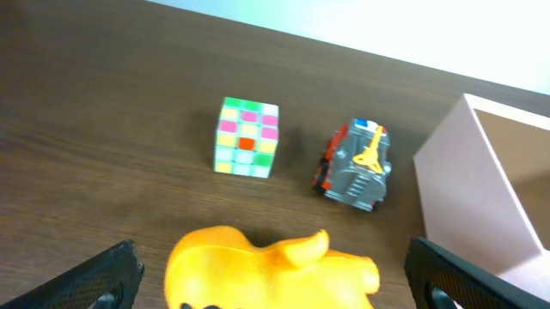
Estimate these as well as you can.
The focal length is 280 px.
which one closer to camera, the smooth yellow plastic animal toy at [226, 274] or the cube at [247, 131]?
the smooth yellow plastic animal toy
